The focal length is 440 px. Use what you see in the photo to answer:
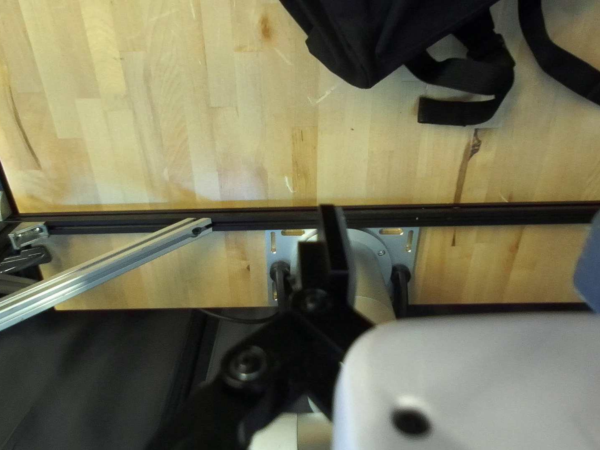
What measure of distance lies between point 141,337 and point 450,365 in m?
1.085

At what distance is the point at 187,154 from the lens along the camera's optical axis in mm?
487

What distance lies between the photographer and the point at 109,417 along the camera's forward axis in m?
0.869

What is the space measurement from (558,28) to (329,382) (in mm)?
460

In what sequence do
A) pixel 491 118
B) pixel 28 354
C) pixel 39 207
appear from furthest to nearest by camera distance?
pixel 28 354
pixel 39 207
pixel 491 118

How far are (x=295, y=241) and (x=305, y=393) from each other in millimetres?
429

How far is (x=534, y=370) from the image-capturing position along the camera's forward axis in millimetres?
72

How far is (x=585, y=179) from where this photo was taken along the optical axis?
1.678 ft

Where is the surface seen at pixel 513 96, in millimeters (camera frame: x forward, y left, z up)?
(461, -221, 133)

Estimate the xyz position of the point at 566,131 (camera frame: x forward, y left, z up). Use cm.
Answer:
(48.2, -28.7, 10.1)

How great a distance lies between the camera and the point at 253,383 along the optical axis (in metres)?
0.091

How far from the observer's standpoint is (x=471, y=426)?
0.064 m

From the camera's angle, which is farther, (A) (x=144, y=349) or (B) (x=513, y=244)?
(A) (x=144, y=349)

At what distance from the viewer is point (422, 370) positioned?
0.237 ft

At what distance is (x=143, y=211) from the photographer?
520mm

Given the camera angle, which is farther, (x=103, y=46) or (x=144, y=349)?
(x=144, y=349)

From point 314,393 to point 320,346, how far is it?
1.9 centimetres

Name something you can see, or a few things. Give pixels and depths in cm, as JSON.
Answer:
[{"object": "black rail", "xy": [519, 218], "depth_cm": 51.8}]
